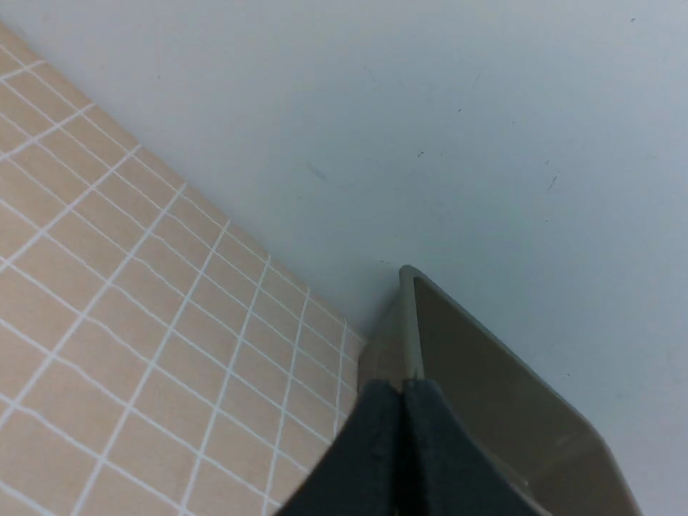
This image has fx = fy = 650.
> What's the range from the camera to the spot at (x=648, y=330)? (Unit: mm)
about 606 millimetres
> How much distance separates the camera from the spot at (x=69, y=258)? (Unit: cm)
about 41.3 centimetres
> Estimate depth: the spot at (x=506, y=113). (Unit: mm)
about 530 millimetres
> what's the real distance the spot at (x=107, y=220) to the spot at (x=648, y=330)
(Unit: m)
about 0.488 metres
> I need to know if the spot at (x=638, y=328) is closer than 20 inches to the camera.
no
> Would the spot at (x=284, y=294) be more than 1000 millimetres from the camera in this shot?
no
